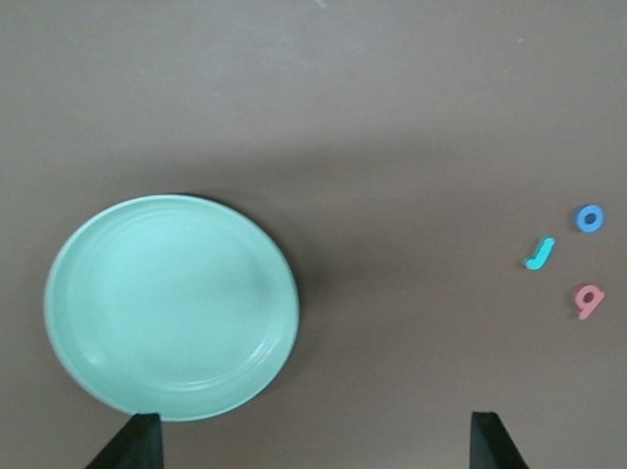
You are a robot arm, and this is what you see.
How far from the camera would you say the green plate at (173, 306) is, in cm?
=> around 45.3 cm
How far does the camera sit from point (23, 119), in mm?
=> around 415 mm
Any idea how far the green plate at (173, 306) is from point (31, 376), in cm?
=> around 14.1 cm
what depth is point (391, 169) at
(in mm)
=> around 438 mm
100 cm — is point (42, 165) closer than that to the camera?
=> yes
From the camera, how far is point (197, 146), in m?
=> around 0.426 m
